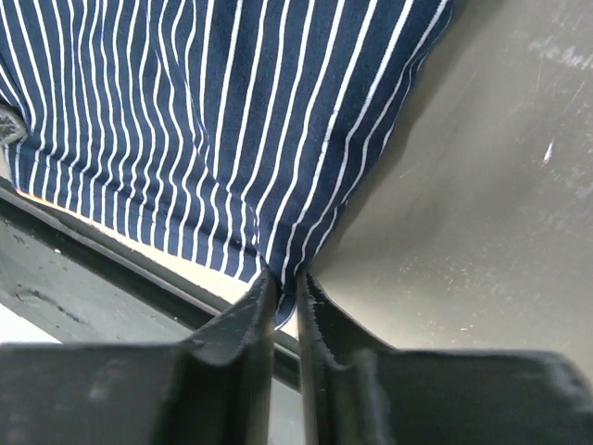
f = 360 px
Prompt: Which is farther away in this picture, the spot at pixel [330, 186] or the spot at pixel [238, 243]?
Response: The spot at pixel [238, 243]

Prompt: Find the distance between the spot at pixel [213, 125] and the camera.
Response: 12.2 cm

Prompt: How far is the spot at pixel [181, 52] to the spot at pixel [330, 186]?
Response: 6.4 cm

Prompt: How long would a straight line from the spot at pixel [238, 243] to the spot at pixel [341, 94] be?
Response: 7.6 cm

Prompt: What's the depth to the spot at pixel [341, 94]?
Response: 10.1 cm

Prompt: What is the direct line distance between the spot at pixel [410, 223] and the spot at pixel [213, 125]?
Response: 7.3 cm

